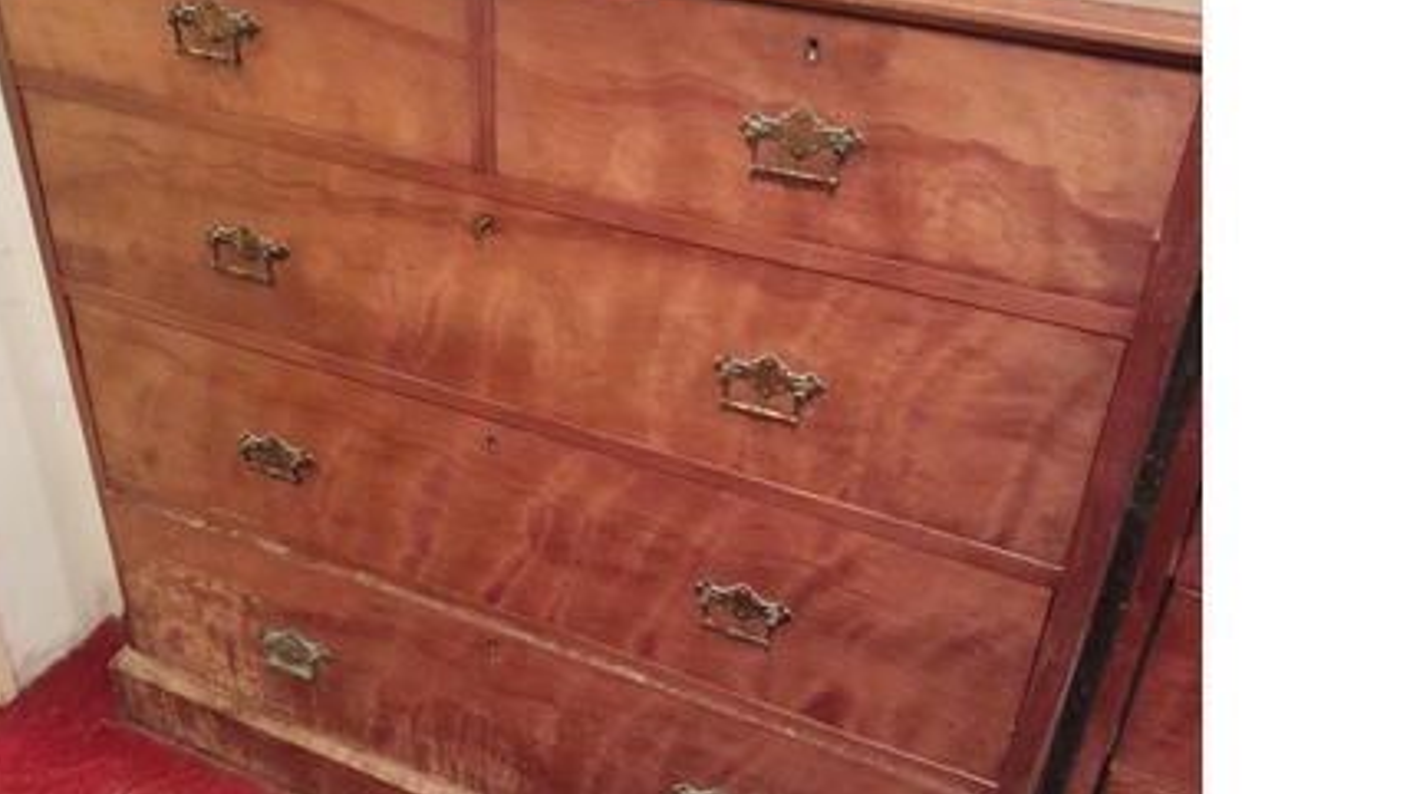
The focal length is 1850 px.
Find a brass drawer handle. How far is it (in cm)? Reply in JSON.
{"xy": [798, 146], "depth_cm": 143.7}
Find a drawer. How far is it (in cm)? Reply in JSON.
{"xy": [594, 324], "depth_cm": 160.6}
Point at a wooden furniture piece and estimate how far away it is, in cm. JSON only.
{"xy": [614, 317], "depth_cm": 159.3}
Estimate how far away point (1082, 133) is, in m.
1.361
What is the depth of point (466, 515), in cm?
179.0
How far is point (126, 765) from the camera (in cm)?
217.5
